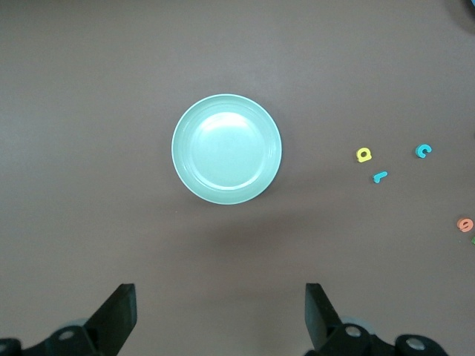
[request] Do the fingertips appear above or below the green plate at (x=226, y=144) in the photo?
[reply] below
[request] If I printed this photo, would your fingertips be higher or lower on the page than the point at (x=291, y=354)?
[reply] higher
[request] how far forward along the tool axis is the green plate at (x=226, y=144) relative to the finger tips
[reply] 380 millimetres
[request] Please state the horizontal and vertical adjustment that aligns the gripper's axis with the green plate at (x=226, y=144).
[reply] left: 15 millimetres, up: 96 millimetres
